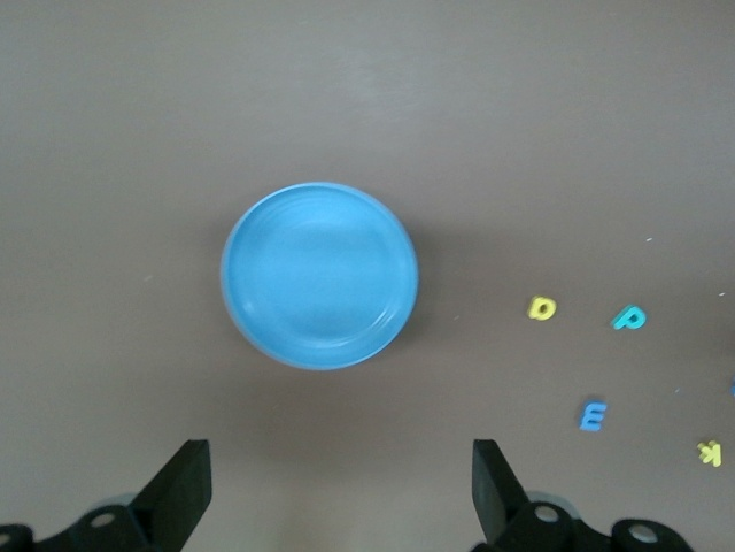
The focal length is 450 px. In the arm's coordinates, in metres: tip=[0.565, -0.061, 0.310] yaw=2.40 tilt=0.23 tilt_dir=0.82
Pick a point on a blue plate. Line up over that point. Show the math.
Blue plate: at (319, 269)
Where the gripper would land: (360, 247)
Error right in the picture ~ -0.044 m
Error up in the picture ~ -0.023 m
Picture right, in the arm's axes = (cos(yaw), sin(yaw)) = (cos(2.40), sin(2.40)) = (-0.737, 0.675)
Picture up, in the arm's axes = (-sin(yaw), cos(yaw)) = (-0.675, -0.737)
Move = error right * picture right + error up * picture up = -0.044 * (-0.737, 0.675) + (-0.023) * (-0.675, -0.737) = (0.048, -0.013) m
Target = tip + move = (0.565, -0.061) + (0.048, -0.013) = (0.613, -0.074) m
Length of the move = sqrt(0.048**2 + (-0.013)**2) = 0.050 m
Lined up before moving (within 0.02 m)? 0.050 >= 0.02, so no
